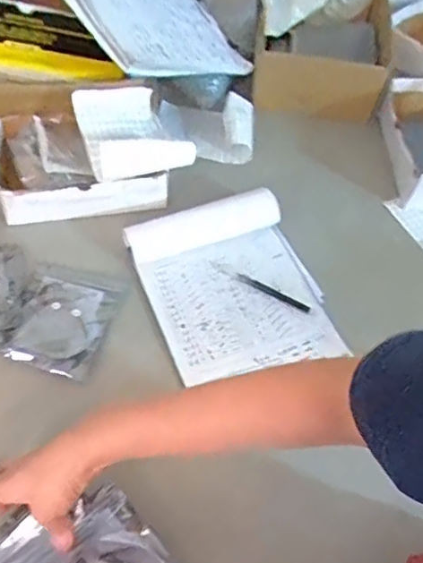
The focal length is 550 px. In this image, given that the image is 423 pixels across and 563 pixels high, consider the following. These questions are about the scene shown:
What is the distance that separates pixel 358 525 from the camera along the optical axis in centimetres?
57.0

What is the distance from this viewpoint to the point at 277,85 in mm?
935

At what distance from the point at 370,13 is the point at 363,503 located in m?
0.878

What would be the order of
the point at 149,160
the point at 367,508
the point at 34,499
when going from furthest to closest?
the point at 149,160 → the point at 367,508 → the point at 34,499

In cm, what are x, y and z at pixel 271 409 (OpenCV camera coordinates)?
(4.9, 10.5, 44.4)

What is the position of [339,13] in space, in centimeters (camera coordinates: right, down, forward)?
(24.8, -52.1, 110.9)

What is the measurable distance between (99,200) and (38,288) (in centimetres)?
14.9

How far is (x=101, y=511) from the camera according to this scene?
51.9 cm

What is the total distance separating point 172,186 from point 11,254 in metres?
0.262

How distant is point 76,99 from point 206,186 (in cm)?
22.4

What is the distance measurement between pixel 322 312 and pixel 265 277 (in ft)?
0.298

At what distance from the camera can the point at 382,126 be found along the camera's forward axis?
961 mm

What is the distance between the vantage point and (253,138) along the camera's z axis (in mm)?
889

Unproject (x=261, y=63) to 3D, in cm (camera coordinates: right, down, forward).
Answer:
(8.2, -36.3, 93.6)

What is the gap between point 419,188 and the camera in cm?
84.3

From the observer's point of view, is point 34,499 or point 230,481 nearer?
point 34,499

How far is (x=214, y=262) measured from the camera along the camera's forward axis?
0.760 meters

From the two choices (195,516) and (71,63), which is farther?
(71,63)

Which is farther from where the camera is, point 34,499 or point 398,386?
point 34,499

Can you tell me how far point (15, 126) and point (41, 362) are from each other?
409mm

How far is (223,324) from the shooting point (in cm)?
69.6

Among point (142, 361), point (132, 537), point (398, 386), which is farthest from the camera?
point (142, 361)

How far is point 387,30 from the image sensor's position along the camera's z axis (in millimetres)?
1021
